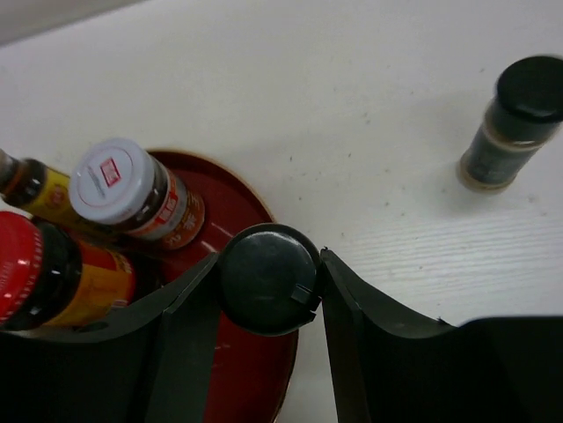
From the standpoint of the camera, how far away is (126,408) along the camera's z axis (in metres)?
0.06

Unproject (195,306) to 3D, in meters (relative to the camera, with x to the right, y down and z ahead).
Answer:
(-0.026, 0.027, 0.101)

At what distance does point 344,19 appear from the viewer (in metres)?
0.35

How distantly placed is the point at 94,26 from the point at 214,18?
17.5cm

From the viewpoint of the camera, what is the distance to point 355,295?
3.66 inches

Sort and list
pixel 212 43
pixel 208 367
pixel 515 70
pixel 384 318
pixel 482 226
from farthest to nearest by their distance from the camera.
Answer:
pixel 212 43 > pixel 482 226 > pixel 515 70 > pixel 208 367 > pixel 384 318

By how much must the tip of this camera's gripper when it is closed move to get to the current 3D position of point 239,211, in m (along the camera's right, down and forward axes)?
(-0.034, -0.022, 0.161)

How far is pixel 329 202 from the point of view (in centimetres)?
29.5

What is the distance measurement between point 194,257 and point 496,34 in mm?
335

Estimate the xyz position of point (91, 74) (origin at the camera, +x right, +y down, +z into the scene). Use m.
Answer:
(-0.235, -0.172, 0.421)

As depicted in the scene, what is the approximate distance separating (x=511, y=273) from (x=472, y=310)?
39 mm

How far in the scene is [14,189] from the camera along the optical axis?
0.750 ft

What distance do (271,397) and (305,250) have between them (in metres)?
0.17

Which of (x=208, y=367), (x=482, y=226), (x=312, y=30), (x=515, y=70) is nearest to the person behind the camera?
(x=208, y=367)

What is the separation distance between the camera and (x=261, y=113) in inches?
13.40

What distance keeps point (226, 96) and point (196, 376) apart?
1.017ft

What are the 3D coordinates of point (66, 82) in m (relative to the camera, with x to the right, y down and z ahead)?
(-0.271, -0.165, 0.427)

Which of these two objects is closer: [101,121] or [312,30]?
[312,30]

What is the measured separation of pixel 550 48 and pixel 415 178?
0.532ft

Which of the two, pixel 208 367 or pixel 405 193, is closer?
pixel 208 367

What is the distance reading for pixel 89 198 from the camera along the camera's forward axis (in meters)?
0.23

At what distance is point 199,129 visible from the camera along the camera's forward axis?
35.4 cm

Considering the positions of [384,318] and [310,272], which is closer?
[384,318]

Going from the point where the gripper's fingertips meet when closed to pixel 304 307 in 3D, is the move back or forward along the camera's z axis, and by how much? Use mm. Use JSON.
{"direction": "back", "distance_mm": 25}

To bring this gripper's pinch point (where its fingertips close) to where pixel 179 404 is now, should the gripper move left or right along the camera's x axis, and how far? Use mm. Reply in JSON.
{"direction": "left", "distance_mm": 21}

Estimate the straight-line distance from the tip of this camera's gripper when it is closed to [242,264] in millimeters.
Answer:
24

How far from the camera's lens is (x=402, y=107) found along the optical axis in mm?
306
